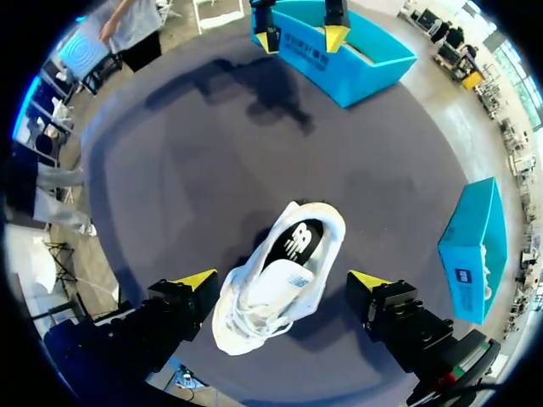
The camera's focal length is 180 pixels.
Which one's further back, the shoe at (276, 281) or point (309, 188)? point (309, 188)
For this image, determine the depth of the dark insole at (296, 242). roughly 25.7 cm
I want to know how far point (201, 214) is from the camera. roughly 28.6 cm
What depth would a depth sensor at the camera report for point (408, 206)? roughly 32.6 cm
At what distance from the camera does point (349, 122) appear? roughly 33.6 cm
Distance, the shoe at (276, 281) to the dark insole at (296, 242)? roughly 7.7 cm
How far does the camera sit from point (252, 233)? roughly 29.1 cm
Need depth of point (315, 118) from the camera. roughly 32.9 cm
